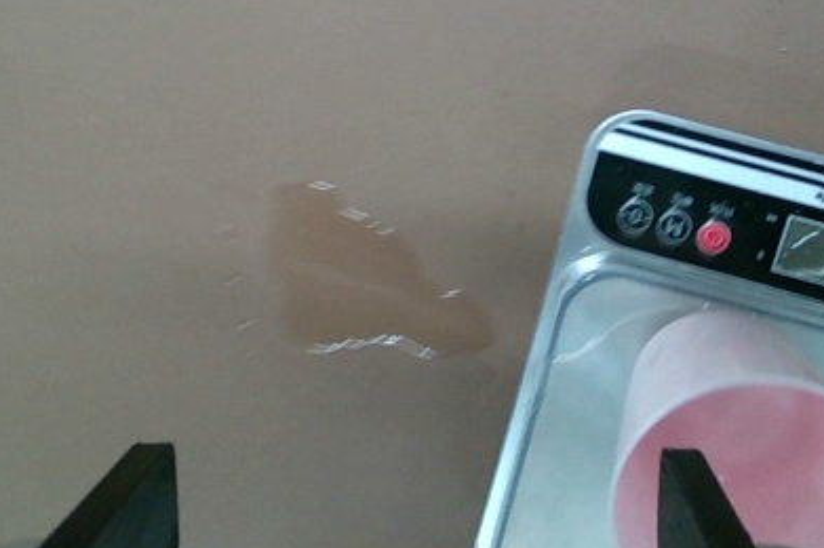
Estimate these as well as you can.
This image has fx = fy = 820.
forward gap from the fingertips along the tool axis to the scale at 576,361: 13.3cm
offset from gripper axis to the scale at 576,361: 4.8cm to the right; 2.5cm down
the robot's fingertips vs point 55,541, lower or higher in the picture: higher
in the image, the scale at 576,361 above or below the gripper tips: above
